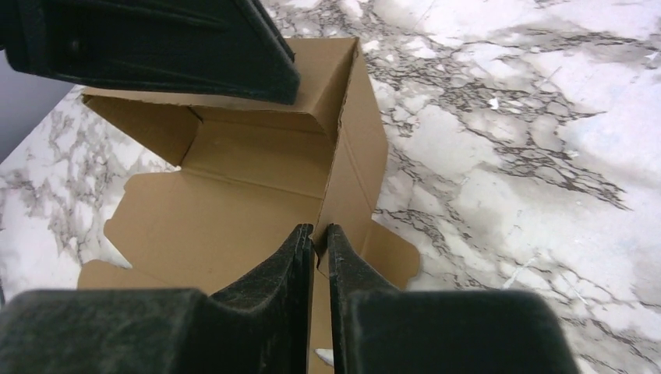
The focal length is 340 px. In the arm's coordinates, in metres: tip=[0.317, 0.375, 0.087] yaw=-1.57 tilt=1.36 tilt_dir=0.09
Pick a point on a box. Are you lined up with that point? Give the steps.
Box: pixel (281, 163)
Spot straight below the gripper: (320, 231)
Error right in the image ≈ -0.060 m
Error up in the image ≈ 0.082 m
Image right, in the arm's axes = (cos(yaw), sin(yaw)) = (cos(-1.57), sin(-1.57)) = (0.001, -1.000)
Image up, in the arm's axes = (-sin(yaw), cos(yaw)) = (1.000, 0.001)
Move = error right · image right + error up · image up = -0.060 · (0.001, -1.000) + 0.082 · (1.000, 0.001) = (0.082, 0.060) m
Goal = tip + move = (0.317, 0.375) + (0.082, 0.060) = (0.399, 0.435) m
Distance to move = √(0.082² + 0.060²) = 0.102 m
Lined up (within 0.02 m)? 0.102 ≥ 0.02, so no
